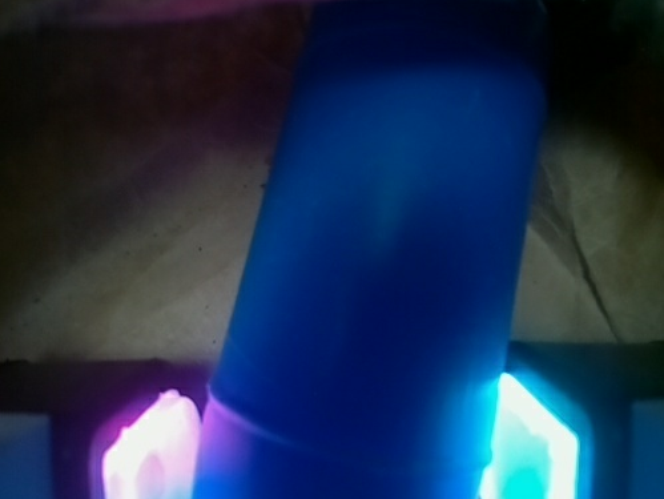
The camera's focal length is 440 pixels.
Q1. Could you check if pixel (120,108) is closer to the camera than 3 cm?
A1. no

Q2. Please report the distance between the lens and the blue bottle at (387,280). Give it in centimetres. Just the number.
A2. 5.0

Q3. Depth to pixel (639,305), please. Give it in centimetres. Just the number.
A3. 7.3

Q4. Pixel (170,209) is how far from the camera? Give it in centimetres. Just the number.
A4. 7.2

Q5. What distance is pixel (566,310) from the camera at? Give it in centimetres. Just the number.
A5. 7.4

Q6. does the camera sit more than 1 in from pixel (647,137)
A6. yes

